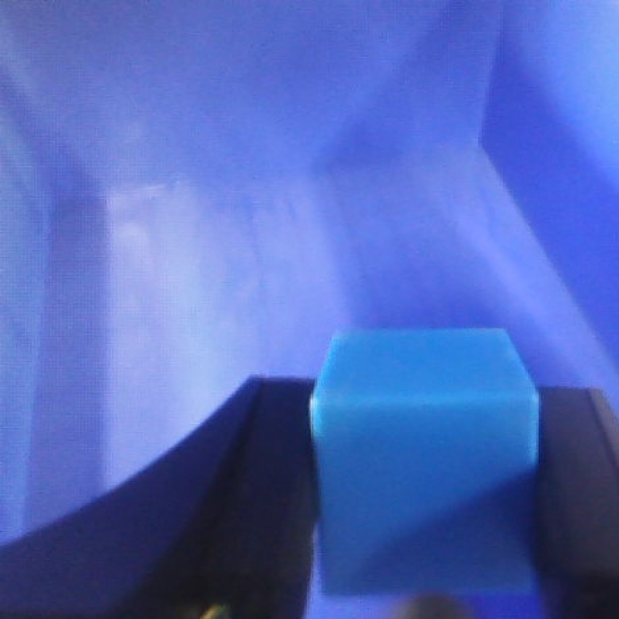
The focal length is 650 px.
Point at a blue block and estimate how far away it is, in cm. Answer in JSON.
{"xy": [426, 414], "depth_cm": 9.1}
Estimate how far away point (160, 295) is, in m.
0.365
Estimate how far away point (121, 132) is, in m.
0.377
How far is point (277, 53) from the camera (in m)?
0.370
